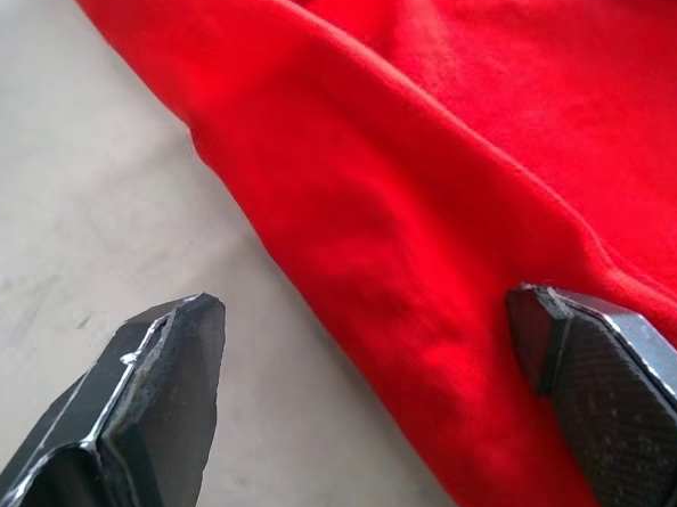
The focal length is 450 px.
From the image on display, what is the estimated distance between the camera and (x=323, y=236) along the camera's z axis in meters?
0.11

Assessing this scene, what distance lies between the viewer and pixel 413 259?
4.02 inches

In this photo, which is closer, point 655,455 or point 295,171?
point 655,455

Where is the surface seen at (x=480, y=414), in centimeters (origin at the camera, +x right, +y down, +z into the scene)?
(2.8, 3.2, 8.9)

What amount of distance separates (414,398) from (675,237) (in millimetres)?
76

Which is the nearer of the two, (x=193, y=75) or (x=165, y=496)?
(x=165, y=496)

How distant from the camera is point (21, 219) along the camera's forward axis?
0.459 feet

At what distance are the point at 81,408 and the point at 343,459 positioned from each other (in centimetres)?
6.3

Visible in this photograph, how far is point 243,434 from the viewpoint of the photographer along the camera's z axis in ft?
0.35

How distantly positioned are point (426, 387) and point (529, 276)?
1.36 inches

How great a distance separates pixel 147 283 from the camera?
0.13 meters

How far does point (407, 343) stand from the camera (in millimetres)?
97

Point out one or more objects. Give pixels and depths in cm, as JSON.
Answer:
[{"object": "red cloth", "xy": [419, 212], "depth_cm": 10.8}]

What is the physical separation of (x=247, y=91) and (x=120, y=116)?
0.190 ft

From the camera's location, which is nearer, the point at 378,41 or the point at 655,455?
the point at 655,455

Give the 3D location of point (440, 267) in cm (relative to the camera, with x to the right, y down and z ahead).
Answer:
(2.3, 0.3, 10.3)

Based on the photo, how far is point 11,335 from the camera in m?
0.12

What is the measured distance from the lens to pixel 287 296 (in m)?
0.12
